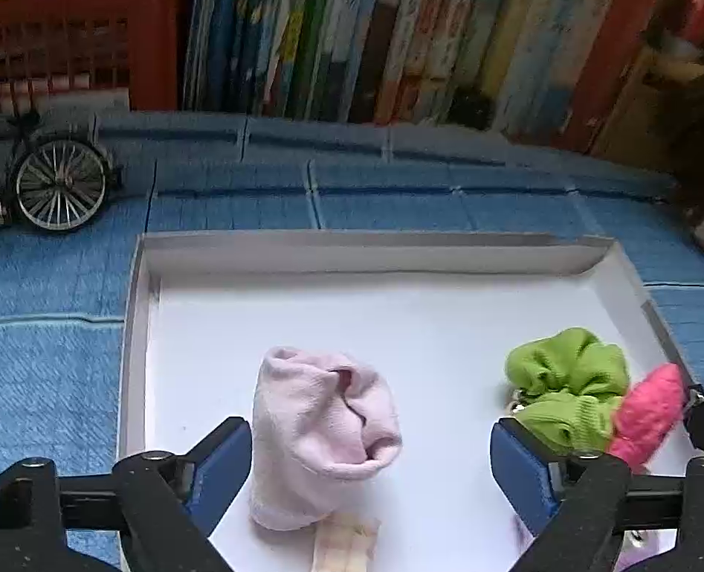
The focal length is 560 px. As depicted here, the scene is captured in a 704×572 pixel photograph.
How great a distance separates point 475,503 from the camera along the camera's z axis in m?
0.250

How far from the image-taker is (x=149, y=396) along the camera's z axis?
0.255 meters

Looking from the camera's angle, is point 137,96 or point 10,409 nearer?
point 10,409

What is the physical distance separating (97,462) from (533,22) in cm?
45.0

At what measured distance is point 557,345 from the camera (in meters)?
0.276

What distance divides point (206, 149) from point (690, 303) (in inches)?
15.12

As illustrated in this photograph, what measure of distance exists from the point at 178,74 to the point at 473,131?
272 mm

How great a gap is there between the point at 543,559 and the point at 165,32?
35.9 centimetres

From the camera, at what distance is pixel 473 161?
438mm

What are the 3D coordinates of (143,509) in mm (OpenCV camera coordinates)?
(-34, 35, 80)

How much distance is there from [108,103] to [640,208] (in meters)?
0.446

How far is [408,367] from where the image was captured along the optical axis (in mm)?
293

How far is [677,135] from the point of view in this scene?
1.353 feet

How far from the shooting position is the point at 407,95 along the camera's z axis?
0.454m

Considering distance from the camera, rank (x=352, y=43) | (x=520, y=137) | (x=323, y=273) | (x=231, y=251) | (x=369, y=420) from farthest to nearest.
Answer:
(x=520, y=137) → (x=352, y=43) → (x=323, y=273) → (x=231, y=251) → (x=369, y=420)

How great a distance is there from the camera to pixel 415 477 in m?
0.254

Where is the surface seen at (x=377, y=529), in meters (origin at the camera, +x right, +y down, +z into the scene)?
(0.010, 0.106, 0.226)

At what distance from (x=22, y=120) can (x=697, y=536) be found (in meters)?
0.410

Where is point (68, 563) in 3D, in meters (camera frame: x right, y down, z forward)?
(-0.038, 0.036, 0.060)

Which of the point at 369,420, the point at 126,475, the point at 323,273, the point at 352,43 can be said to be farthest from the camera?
the point at 352,43

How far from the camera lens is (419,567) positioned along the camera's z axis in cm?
22.4

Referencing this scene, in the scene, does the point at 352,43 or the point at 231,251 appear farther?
the point at 352,43

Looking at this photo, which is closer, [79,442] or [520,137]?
[79,442]
